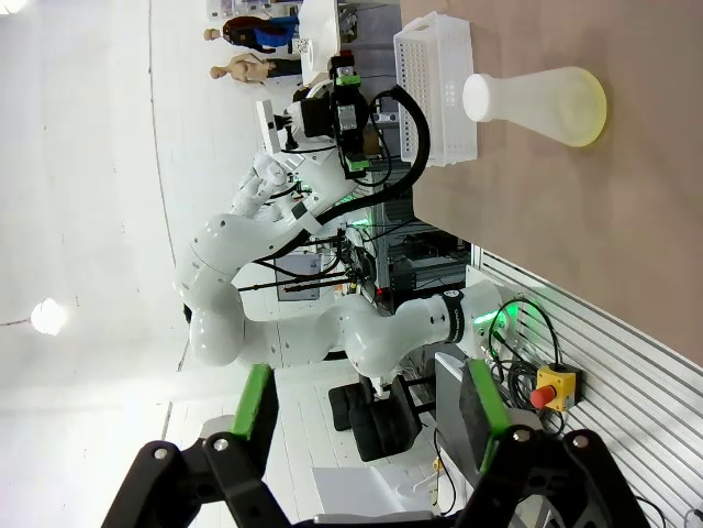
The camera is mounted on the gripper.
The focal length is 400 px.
The spot at (x=298, y=442) has a depth from the camera of 2.71 m.
Given the flask seen at (x=544, y=105) and the spot at (x=338, y=485), the farther one from the lens is the spot at (x=338, y=485).
From the viewpoint of this photo, the spot at (x=527, y=40) is 0.49 m away.
The picture puts the spot at (x=78, y=103) at a depth of 2.93 m.
